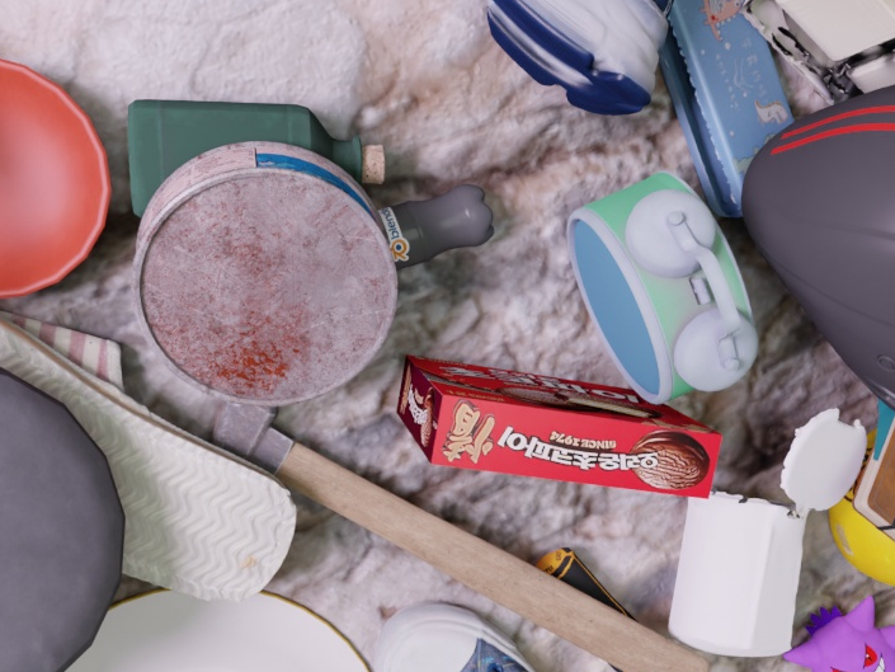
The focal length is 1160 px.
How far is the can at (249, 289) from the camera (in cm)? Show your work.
Edges: (135, 273), (396, 273)
Physical span ≈ 13.5 cm
Apparent span = 396 − 135 = 261 px
Depth = focal length × physical span ÷ apparent span = 1160 × 13.5 ÷ 261 = 60.0 cm
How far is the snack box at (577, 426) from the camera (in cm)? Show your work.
Edges: (397, 405), (718, 452)
Physical span ≈ 18.4 cm
Apparent span = √((718 − 397)² + (452 − 405)²) = 324 px
Depth = focal length × physical span ÷ apparent span = 1160 × 18.4 ÷ 324 = 65.9 cm
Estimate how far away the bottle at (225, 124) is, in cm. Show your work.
Edges: (128, 157), (381, 157)
Physical span ≈ 13.6 cm
Apparent span = 381 − 128 = 253 px
Depth = focal length × physical span ÷ apparent span = 1160 × 13.6 ÷ 253 = 62.4 cm
